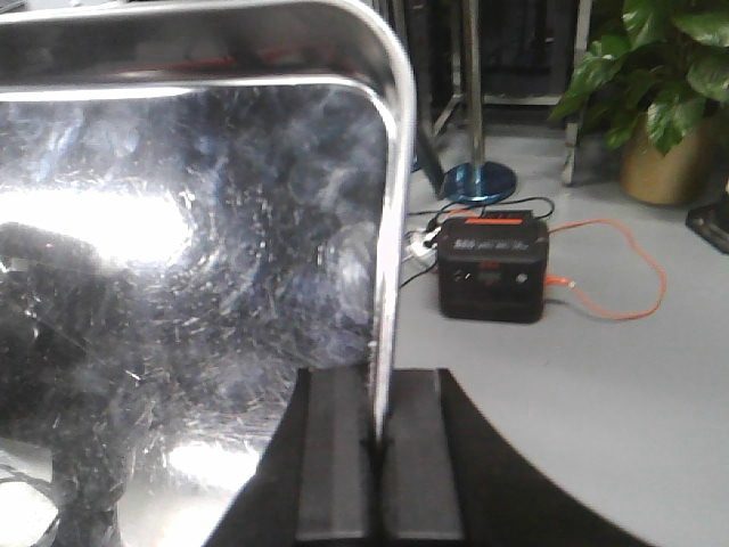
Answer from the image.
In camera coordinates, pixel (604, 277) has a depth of 168 centimeters.
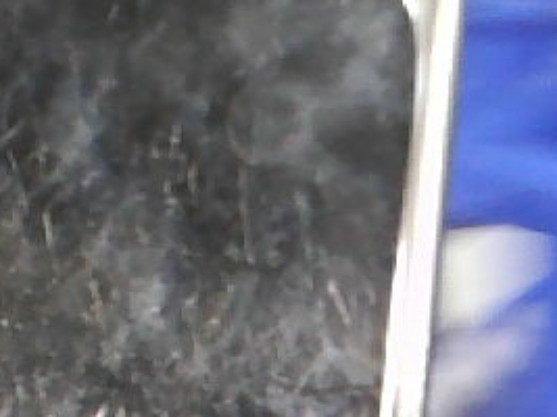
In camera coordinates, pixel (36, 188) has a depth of 19 centimeters.
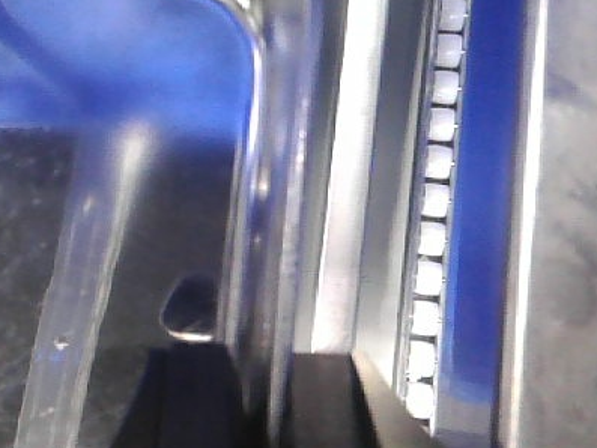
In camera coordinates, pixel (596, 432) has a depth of 14 centimeters.
